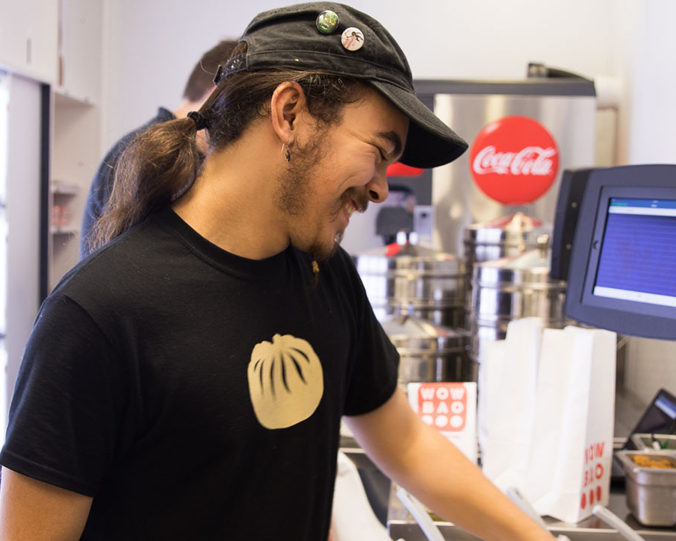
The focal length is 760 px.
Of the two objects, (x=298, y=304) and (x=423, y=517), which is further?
(x=423, y=517)

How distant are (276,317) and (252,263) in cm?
8

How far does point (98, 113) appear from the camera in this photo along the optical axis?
187 inches

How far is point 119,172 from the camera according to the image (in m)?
1.07

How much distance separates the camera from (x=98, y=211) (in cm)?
151

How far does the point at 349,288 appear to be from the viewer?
1.23 meters

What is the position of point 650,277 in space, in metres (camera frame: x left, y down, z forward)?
(-0.59, 0.01, 1.42)

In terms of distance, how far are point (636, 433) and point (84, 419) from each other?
1.48m

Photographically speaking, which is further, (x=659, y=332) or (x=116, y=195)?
(x=659, y=332)

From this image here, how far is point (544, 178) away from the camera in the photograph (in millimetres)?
3409

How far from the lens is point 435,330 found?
264 centimetres

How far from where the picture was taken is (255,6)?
4722mm

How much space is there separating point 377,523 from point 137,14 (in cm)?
407

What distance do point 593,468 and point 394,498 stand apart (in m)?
0.45

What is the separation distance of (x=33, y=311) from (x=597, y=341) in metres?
3.06

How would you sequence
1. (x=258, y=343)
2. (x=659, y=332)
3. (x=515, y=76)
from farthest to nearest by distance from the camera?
(x=515, y=76) → (x=659, y=332) → (x=258, y=343)

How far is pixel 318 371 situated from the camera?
3.64ft

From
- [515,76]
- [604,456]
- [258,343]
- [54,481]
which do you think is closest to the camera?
[54,481]

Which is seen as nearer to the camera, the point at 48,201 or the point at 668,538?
the point at 668,538

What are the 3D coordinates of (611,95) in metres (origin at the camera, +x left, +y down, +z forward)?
(-1.47, -0.94, 4.05)

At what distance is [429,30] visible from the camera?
4662 mm

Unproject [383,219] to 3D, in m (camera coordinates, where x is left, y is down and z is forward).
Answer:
(-0.24, -0.27, 4.04)

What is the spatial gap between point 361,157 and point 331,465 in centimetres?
46
